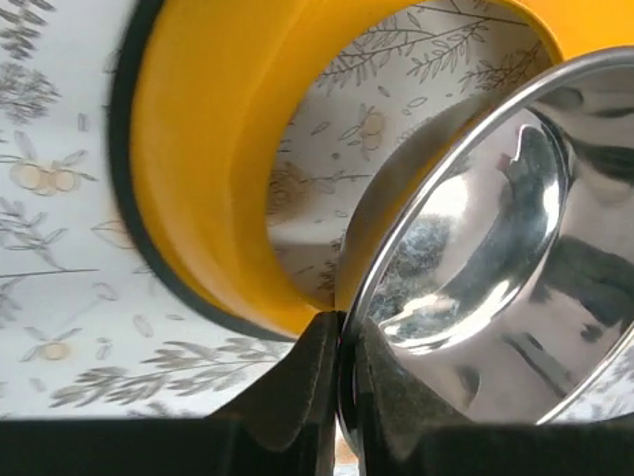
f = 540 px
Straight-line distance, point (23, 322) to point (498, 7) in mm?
227 mm
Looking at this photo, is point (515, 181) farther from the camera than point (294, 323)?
no
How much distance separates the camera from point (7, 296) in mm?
203 mm
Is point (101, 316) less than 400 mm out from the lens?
yes
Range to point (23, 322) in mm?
211 mm
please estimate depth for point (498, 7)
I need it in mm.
219 mm
